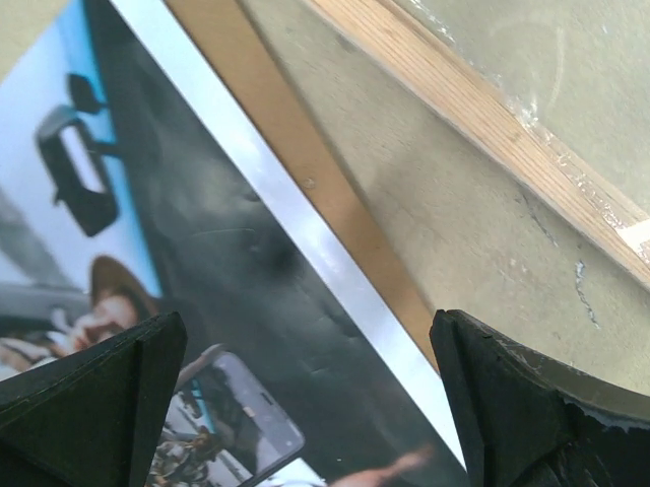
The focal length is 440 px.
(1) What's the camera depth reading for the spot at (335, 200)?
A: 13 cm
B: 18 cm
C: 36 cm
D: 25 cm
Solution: B
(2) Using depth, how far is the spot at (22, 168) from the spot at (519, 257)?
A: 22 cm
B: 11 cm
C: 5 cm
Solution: A
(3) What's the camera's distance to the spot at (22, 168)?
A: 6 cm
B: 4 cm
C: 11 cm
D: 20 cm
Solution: D
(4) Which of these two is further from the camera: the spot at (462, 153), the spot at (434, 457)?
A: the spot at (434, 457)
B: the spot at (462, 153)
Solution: A
